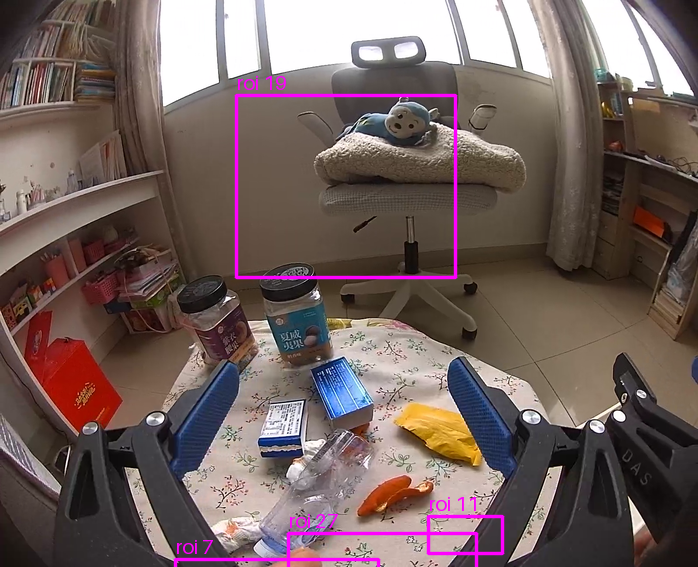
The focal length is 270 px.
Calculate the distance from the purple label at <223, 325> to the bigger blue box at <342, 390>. 22.6 centimetres
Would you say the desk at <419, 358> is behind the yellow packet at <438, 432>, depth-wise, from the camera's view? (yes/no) yes
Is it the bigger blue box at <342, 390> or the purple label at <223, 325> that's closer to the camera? the bigger blue box
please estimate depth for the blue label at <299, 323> 41.7 centimetres
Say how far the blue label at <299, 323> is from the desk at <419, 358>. 21.6 centimetres
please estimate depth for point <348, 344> 49.1 centimetres
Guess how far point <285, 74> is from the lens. 91.3 centimetres
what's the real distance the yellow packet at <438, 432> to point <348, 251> 109.1 centimetres
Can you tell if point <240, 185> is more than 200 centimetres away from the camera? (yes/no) no
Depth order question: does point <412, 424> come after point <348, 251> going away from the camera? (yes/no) no
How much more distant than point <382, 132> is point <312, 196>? 54.9 centimetres
